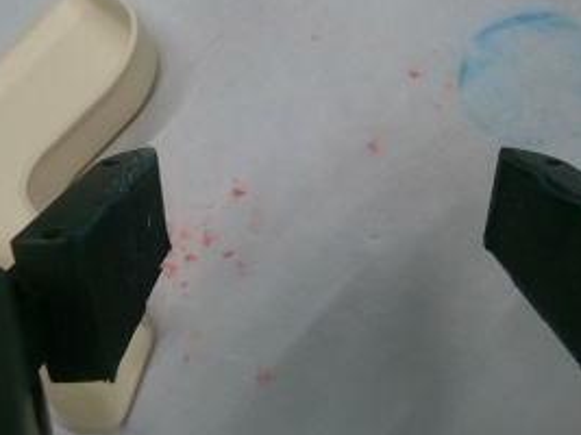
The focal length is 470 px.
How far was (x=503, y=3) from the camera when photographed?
0.153m

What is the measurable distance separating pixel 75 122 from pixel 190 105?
1.59 inches

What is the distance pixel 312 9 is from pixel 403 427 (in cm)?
14.6

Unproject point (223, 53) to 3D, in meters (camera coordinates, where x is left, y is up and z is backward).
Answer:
(0.026, 0.064, -0.184)

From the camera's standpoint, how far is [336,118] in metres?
0.155

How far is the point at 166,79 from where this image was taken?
7.38 inches

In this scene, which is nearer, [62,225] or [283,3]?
[62,225]

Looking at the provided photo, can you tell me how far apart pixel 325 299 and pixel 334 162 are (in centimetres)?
4.4

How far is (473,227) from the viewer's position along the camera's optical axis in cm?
12.8

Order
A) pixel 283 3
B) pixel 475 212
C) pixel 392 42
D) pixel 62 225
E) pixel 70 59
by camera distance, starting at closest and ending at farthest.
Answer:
pixel 62 225 < pixel 475 212 < pixel 392 42 < pixel 283 3 < pixel 70 59

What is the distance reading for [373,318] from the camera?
12.7 cm

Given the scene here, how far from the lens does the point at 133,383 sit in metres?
0.138

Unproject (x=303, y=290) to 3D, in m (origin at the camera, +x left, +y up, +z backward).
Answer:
(-0.004, -0.021, -0.136)

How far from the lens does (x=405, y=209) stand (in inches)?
5.33

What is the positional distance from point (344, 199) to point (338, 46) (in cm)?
6.0

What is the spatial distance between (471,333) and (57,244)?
0.315 feet

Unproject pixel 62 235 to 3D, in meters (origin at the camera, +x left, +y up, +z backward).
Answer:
(0.034, -0.003, -0.071)

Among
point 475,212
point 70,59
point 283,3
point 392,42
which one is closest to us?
point 475,212

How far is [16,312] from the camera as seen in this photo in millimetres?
65

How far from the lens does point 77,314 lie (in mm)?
72

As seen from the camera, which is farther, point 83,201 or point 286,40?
point 286,40

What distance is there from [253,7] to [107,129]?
75 millimetres

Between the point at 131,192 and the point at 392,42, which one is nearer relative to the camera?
the point at 131,192
